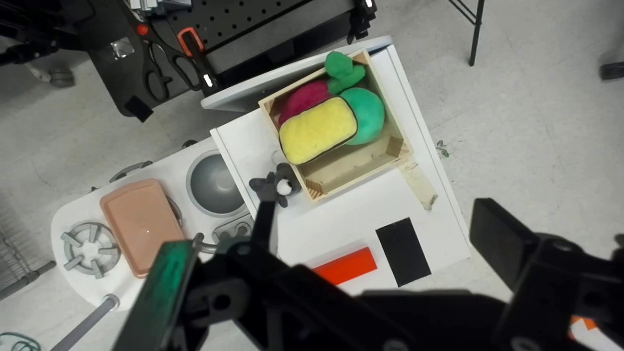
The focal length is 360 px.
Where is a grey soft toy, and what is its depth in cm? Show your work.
Position in the image: (276, 186)
Edges: (268, 173), (286, 206)
Apparent span = √((286 - 268)² + (206 - 173)²) = 38 px
Actual span ≈ 4.6 cm
Depth = focal length · actual span / apparent span = 360 · 4.6 / 38 = 43.6 cm
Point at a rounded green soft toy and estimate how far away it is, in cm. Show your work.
Position in the image: (364, 103)
Edges: (360, 87), (367, 141)
Apparent span = √((367 - 360)² + (141 - 87)²) = 54 px
Actual span ≈ 6.0 cm
Depth = focal length · actual span / apparent span = 360 · 6.0 / 54 = 40.0 cm
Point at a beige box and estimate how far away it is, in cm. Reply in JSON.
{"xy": [352, 162], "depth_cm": 45.8}
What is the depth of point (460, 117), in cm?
125.6
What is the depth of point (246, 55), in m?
0.559
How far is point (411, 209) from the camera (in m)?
0.472
